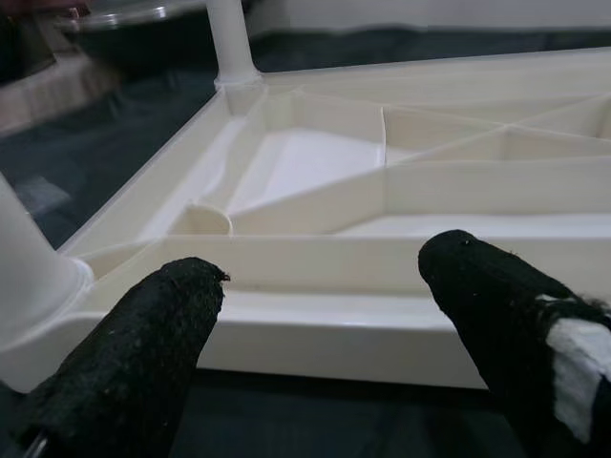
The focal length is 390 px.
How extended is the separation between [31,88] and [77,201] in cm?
59.5

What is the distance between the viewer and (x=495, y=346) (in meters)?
0.07

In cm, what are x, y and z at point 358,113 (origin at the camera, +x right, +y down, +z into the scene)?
(4.0, -9.3, 31.4)

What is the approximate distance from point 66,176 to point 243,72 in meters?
0.20

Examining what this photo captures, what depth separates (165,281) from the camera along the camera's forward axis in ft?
0.27

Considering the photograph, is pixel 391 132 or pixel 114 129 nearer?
pixel 391 132

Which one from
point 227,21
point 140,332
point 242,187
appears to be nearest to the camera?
point 140,332

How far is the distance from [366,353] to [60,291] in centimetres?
12.7

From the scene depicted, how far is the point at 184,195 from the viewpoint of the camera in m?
0.26

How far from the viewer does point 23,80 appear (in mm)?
726

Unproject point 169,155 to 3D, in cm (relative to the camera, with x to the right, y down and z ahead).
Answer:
(-10.0, -5.2, 27.9)

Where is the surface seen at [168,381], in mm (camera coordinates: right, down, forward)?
(-25, 27, 68)

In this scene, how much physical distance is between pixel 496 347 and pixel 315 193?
0.496 feet

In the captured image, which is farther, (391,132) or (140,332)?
(391,132)

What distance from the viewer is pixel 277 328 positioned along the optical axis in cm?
14.9

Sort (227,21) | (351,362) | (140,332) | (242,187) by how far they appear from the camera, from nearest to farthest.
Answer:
(140,332)
(351,362)
(242,187)
(227,21)

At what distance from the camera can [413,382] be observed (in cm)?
14.9

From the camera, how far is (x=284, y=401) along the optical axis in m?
0.15

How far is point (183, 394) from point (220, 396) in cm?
8.9

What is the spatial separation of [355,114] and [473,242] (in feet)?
0.81

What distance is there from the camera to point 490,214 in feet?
0.74

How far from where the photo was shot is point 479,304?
0.260 ft

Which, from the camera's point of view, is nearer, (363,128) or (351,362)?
(351,362)
